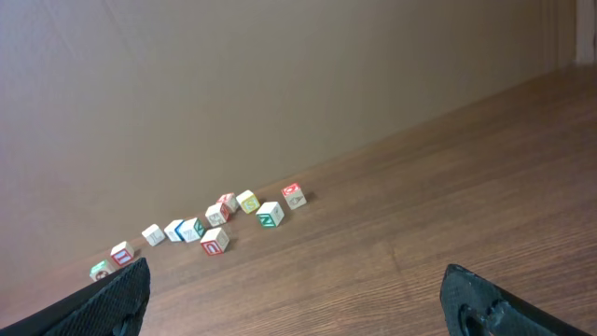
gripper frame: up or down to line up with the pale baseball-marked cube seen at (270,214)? Down.
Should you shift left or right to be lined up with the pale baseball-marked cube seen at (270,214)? Left.
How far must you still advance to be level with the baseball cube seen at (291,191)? 37.0 centimetres.
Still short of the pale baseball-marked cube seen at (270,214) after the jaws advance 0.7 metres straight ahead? No.
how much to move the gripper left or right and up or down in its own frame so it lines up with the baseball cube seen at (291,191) 1.0 centimetres left, 17.5 centimetres down.
